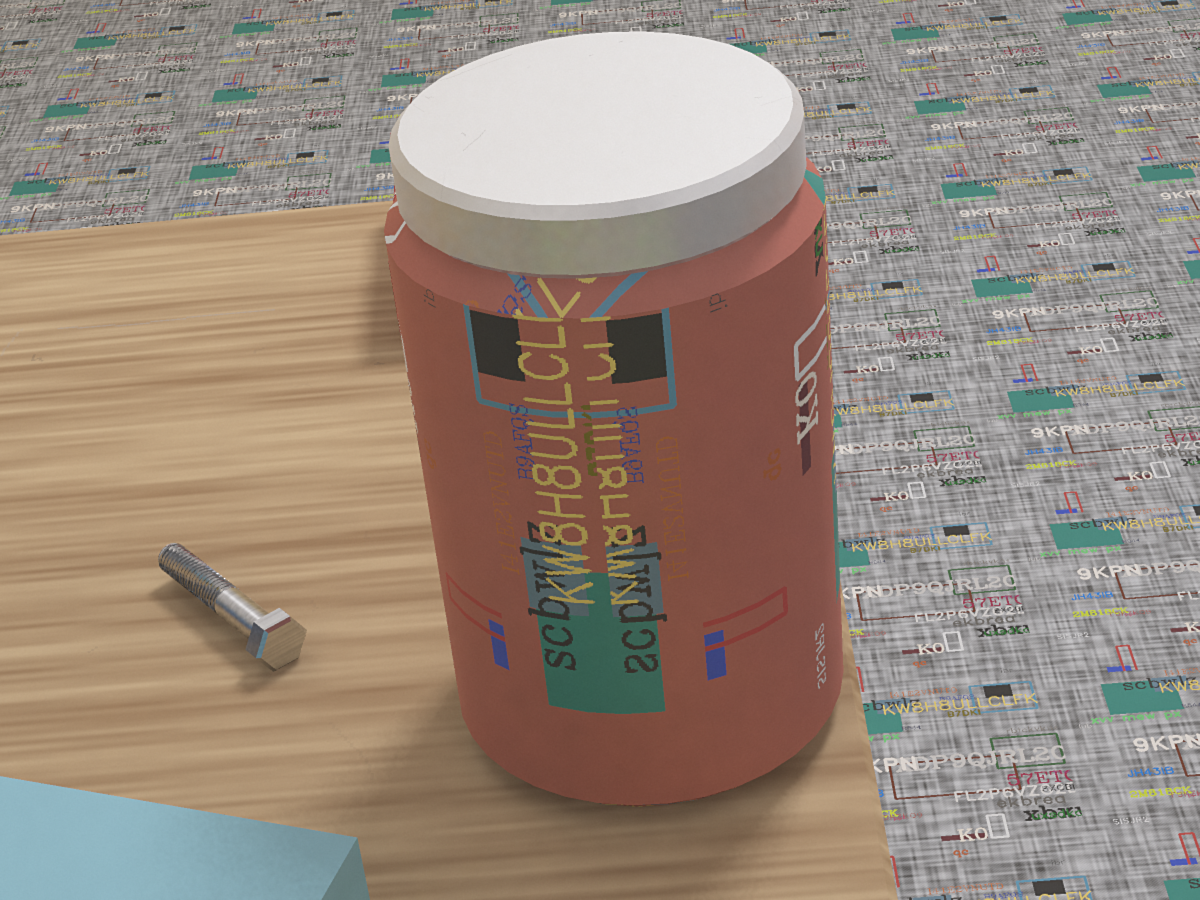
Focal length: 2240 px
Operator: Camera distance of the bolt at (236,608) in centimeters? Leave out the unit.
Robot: 53.1
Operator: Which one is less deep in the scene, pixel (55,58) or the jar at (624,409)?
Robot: jar at (624,409)
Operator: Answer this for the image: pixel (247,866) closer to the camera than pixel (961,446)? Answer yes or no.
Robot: Yes
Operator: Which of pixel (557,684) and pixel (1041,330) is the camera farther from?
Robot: pixel (1041,330)
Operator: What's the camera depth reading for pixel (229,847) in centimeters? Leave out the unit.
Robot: 41.7
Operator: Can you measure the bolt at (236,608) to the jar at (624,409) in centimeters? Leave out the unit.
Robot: 15.5
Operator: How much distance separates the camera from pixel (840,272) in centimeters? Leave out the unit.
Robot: 247.6
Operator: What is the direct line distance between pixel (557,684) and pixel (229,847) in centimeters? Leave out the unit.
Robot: 7.6
